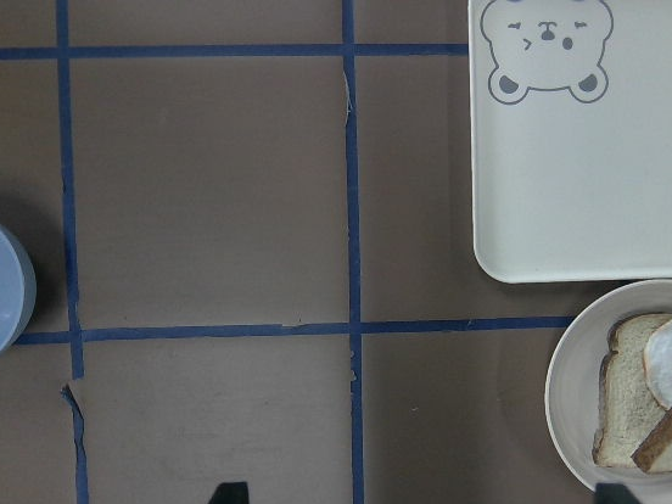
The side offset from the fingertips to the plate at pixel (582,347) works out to 16.9 cm to the right.
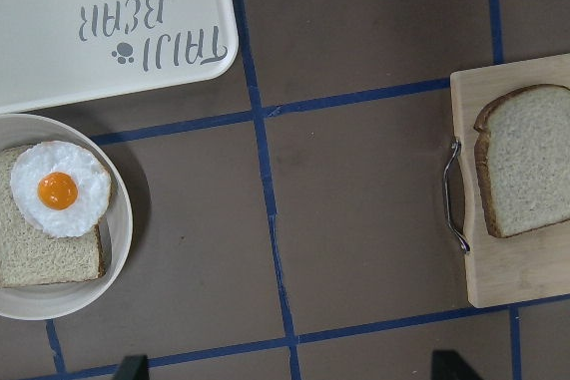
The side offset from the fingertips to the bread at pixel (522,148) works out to 24.1 cm to the right.
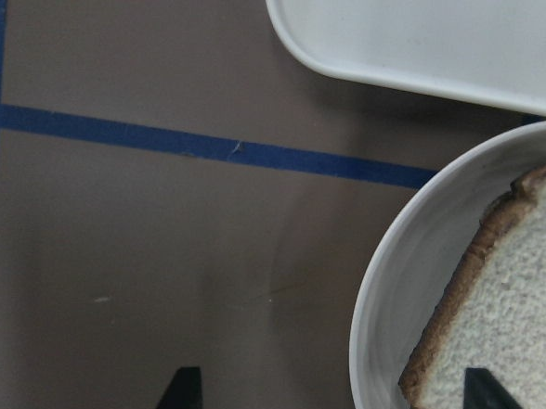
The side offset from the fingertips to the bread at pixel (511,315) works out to 8.3 cm to the right.
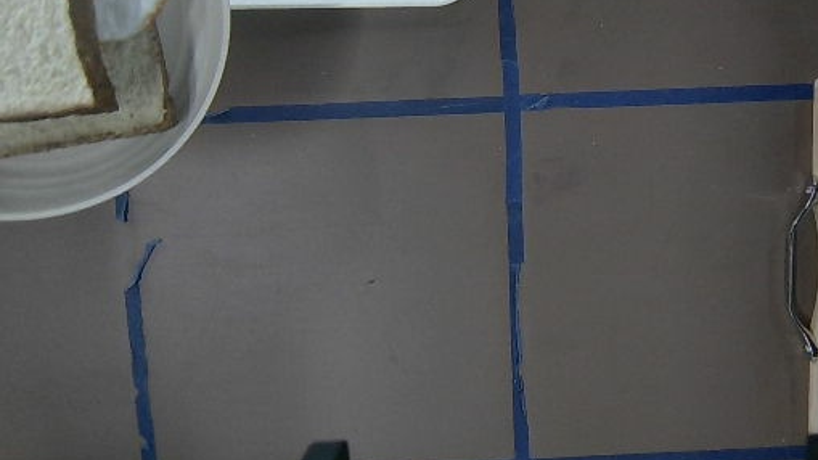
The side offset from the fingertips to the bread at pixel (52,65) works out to 19.6 cm to the left.
